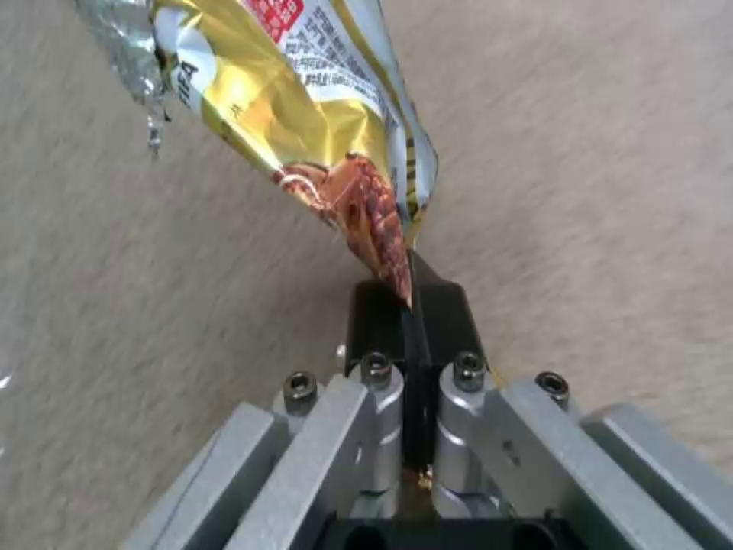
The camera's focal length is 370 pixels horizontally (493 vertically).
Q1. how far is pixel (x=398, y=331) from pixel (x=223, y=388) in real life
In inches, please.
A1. 3 in

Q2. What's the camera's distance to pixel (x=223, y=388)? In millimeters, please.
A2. 142 mm

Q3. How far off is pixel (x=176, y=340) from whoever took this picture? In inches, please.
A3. 6 in

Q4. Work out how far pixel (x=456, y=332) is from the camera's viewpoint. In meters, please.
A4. 0.11 m

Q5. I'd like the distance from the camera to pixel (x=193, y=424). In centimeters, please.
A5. 14 cm

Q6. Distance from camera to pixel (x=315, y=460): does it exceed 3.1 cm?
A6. yes

